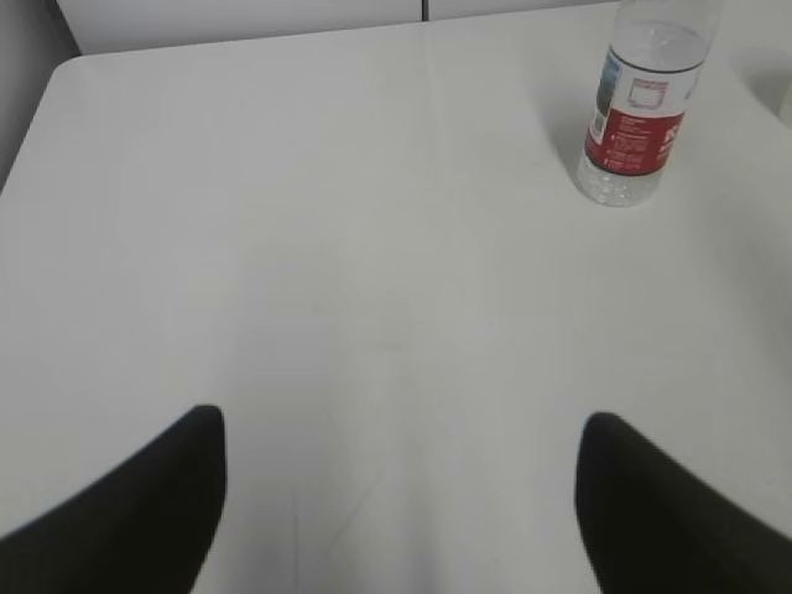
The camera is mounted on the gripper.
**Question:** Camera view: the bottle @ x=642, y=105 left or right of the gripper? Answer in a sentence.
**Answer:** The bottle @ x=642, y=105 is positioned to the gripper's right.

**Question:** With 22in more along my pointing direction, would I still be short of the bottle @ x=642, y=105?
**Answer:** No

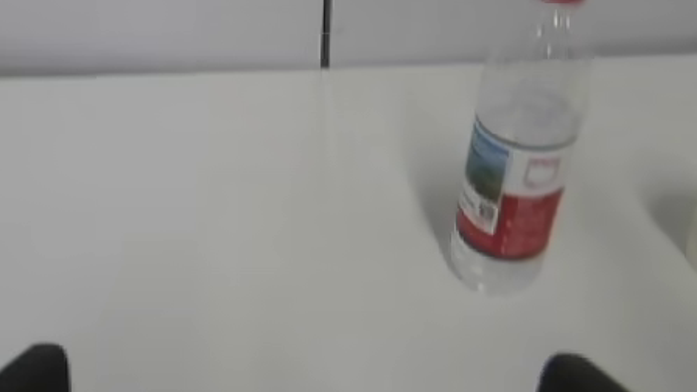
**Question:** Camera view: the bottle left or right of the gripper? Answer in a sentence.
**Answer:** The bottle is positioned to the gripper's right.

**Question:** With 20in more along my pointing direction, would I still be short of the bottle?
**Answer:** No

